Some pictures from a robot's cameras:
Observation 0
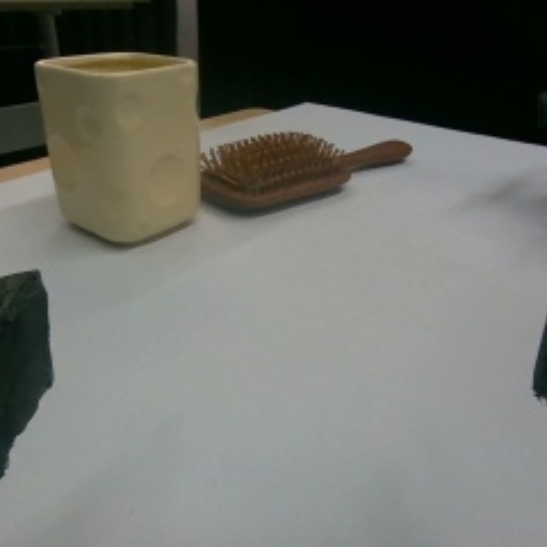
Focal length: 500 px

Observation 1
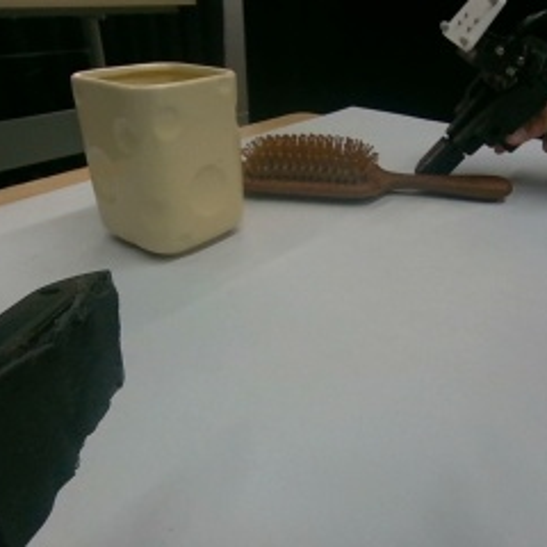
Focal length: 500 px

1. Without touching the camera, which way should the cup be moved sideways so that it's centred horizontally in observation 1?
right
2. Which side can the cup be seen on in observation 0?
left
